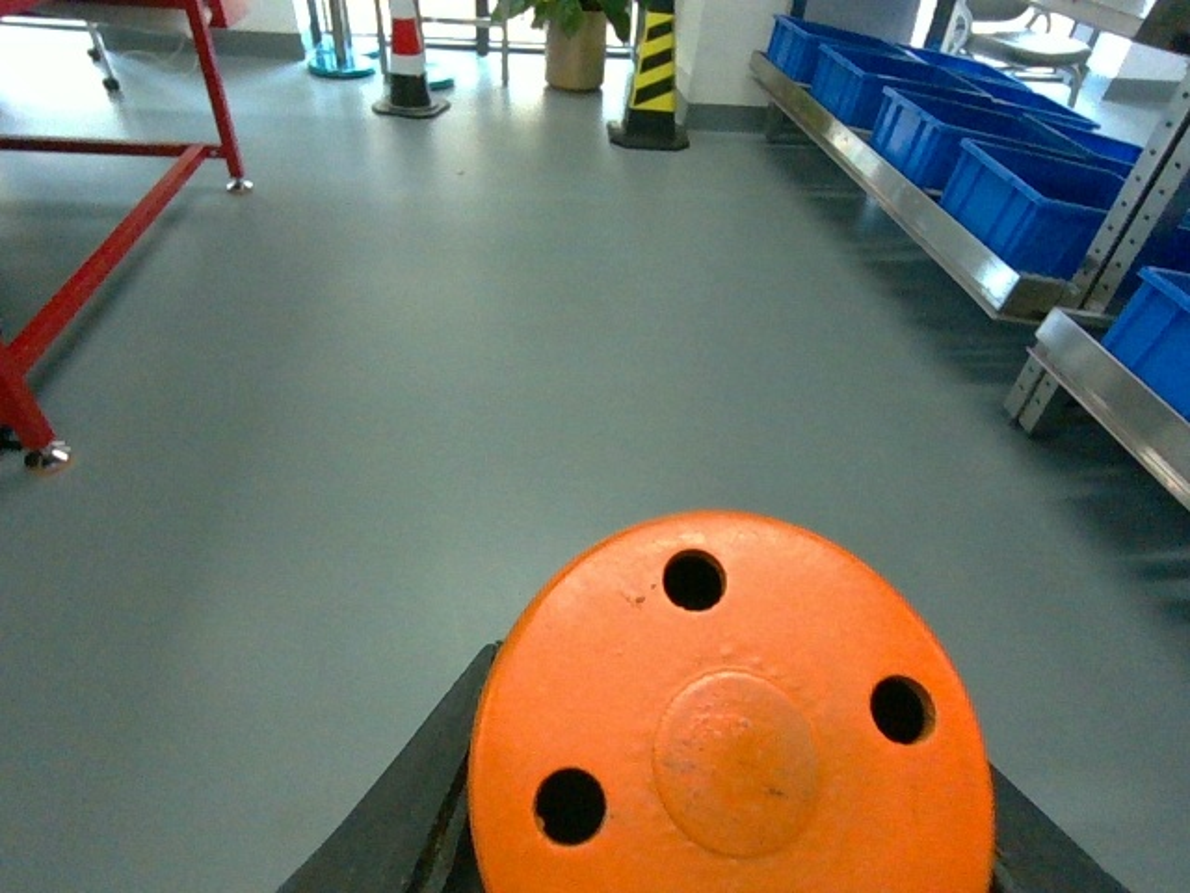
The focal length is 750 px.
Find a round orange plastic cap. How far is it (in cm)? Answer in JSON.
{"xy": [720, 707], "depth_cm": 6.4}
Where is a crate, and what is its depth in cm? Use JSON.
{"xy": [1146, 339], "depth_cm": 132.7}
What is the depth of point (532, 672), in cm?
6.7
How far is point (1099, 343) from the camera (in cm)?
144.9
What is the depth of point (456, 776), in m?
0.068
